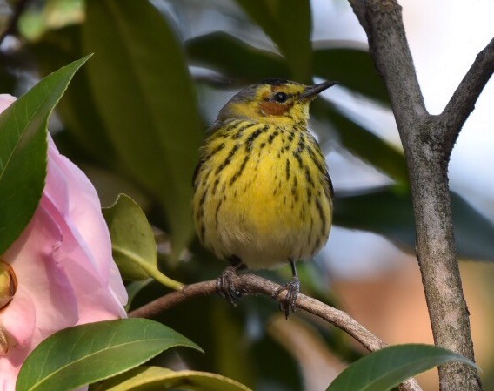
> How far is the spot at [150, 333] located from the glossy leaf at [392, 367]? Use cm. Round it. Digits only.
7
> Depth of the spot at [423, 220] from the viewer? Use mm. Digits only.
427
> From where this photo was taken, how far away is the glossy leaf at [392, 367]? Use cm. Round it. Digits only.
40
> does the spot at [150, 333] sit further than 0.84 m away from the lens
No.
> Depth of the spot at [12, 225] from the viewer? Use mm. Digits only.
394
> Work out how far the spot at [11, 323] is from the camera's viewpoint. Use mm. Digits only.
401
